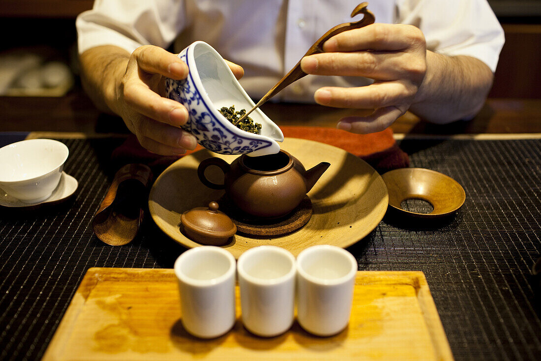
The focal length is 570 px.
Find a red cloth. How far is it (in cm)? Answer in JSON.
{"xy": [343, 139], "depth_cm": 69.9}
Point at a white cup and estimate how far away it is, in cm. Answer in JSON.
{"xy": [206, 290], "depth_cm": 40.1}
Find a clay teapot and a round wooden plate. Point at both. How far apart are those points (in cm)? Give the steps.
Clay teapot: pixel (264, 182), depth ≈ 51.3 cm
Round wooden plate: pixel (330, 198), depth ≈ 58.1 cm
Offset in the image plane ≈ 6.8 cm
Depth offset = 58.1 - 51.3 = 6.8 cm
Distance = sqrt(offset in the image plane^2 + depth offset^2) = sqrt(6.8^2 + 6.8^2) = 9.6 cm
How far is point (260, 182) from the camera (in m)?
0.513
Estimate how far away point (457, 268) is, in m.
0.504
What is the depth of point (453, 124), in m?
0.756
